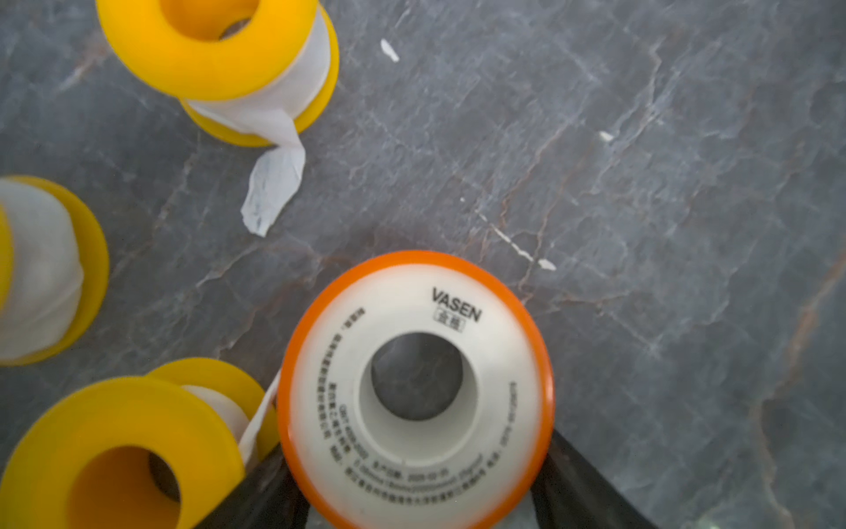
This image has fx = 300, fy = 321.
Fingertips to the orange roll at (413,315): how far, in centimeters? 4.5 cm
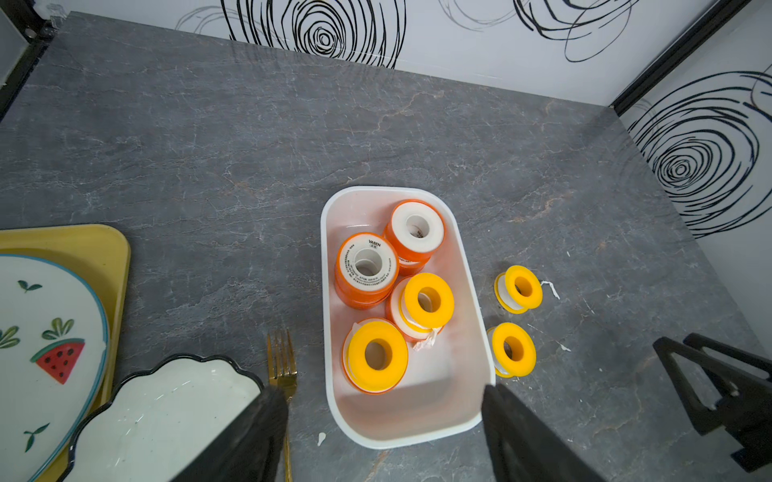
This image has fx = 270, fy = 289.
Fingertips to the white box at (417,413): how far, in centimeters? 22.9 cm
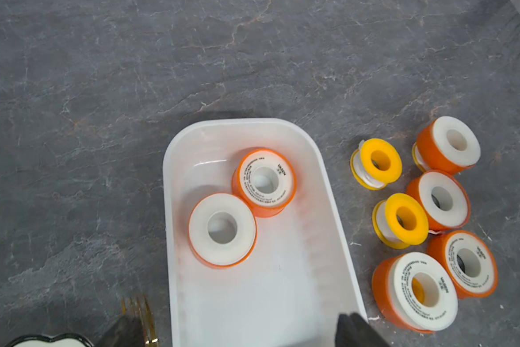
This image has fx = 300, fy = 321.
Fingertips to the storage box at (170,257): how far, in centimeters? 16.4 cm
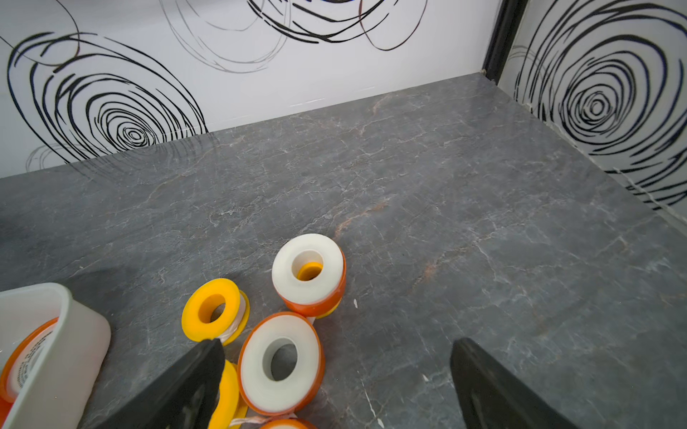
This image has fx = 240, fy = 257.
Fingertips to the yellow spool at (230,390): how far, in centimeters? 15.5 cm
